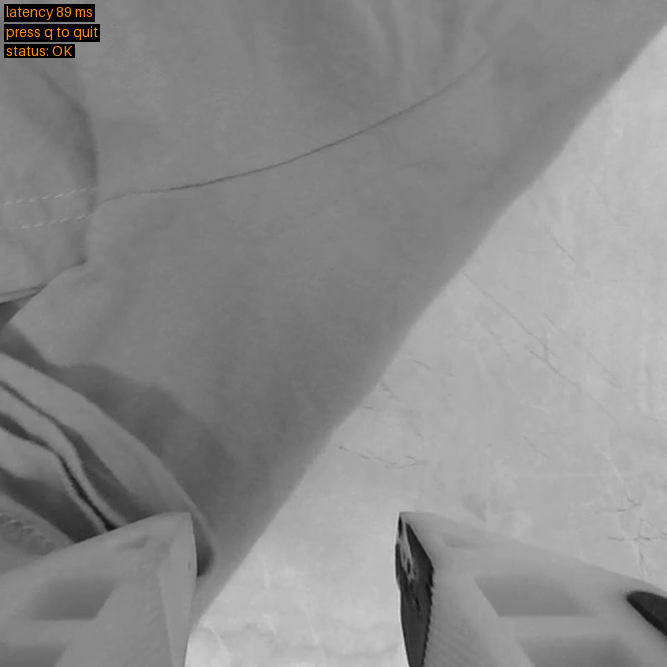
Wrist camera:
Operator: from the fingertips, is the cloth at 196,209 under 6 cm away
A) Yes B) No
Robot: B)
